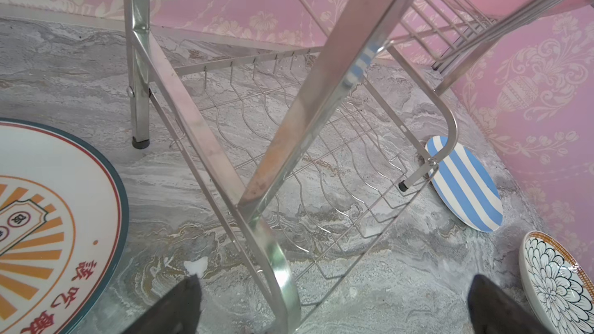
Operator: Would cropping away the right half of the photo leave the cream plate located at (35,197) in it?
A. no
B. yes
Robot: B
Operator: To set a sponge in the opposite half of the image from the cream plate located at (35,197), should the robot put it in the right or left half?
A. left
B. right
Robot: B
